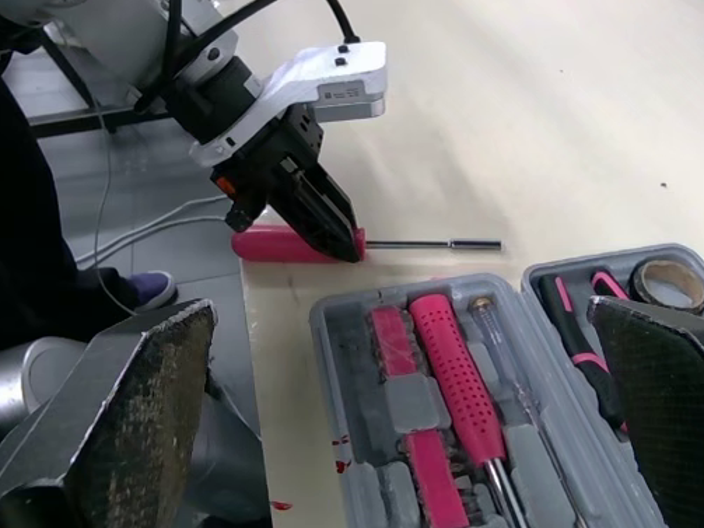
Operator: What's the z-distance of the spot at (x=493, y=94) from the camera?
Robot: 49.5 centimetres
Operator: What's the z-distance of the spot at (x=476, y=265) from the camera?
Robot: 35.2 centimetres
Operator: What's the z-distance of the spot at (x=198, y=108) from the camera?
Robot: 28.8 centimetres
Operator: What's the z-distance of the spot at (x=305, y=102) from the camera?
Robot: 28.5 centimetres
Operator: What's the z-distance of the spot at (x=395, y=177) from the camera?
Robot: 41.4 centimetres
